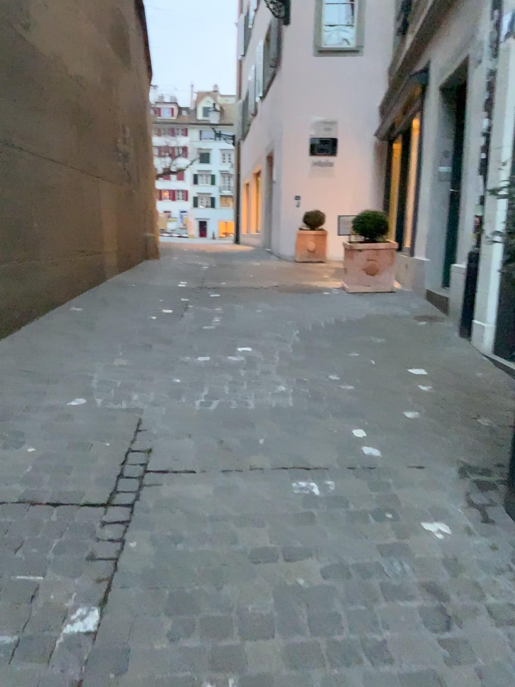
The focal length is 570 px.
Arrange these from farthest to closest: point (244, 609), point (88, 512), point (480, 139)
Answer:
1. point (480, 139)
2. point (88, 512)
3. point (244, 609)

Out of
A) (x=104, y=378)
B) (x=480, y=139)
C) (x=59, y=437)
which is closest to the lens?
(x=59, y=437)

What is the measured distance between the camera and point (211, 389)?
3428mm

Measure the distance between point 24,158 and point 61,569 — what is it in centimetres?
377

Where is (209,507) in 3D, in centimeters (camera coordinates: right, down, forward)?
(-18, 66, 219)

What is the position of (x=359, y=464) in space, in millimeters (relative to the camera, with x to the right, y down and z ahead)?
(454, 566, 2521)

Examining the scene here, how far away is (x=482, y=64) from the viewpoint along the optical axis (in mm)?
3982

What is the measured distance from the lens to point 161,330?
4.78 metres

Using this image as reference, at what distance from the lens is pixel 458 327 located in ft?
14.6

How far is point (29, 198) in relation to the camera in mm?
4711

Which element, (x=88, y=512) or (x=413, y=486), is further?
(x=413, y=486)

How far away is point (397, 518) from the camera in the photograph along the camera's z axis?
2.11 metres

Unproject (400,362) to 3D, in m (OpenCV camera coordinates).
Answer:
(0.99, 0.18, 3.97)

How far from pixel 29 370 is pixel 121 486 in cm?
162

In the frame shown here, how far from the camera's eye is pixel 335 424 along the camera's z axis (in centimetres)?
295

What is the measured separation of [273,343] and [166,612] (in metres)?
2.86

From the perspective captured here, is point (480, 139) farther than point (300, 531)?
Yes

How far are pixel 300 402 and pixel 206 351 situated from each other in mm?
1164

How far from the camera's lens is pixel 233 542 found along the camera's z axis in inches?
77.7

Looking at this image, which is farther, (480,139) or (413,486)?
(480,139)

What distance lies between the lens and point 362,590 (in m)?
1.74

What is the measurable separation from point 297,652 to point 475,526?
2.86 feet

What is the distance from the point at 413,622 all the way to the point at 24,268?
158 inches
